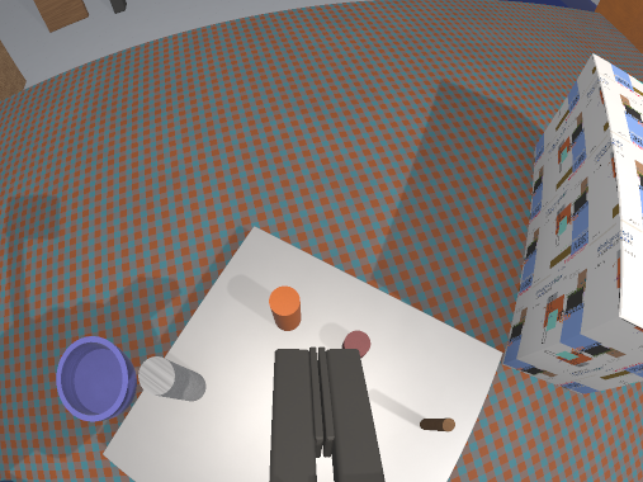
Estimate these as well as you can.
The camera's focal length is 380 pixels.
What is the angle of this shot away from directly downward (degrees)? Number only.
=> 26
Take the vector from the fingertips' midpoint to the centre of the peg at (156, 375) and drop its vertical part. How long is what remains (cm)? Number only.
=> 7
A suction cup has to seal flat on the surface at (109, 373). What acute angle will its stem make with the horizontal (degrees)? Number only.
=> 90
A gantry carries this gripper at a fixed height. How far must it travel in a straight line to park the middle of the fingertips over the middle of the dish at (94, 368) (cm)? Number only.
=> 15
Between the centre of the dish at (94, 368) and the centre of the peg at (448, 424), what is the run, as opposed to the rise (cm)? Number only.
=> 22
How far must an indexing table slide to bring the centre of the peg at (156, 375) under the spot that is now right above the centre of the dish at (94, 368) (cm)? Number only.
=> 7
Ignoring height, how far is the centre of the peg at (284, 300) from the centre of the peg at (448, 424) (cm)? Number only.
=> 11
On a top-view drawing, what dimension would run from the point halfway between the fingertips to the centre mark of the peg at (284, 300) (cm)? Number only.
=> 4
